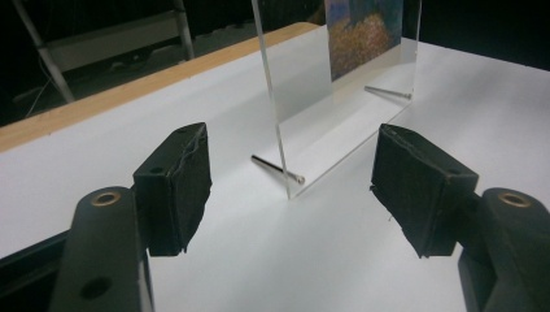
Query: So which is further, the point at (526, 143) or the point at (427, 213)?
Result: point at (526, 143)
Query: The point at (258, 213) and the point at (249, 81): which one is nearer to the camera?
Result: point at (258, 213)
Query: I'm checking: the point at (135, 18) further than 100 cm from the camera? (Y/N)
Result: Y
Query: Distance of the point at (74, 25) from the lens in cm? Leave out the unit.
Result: 157.9
